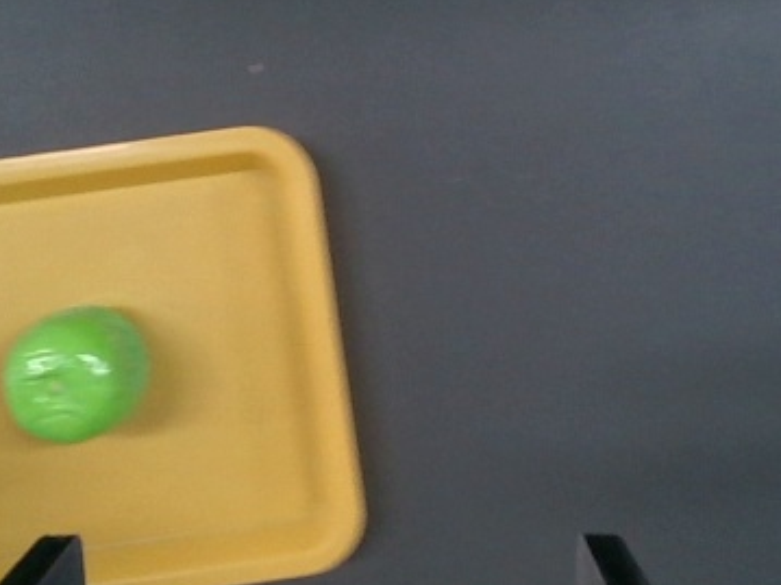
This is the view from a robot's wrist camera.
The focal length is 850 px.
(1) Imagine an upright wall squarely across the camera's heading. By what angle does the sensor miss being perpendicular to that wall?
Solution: About 8 deg.
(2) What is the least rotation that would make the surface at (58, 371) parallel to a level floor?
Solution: About 11 deg.
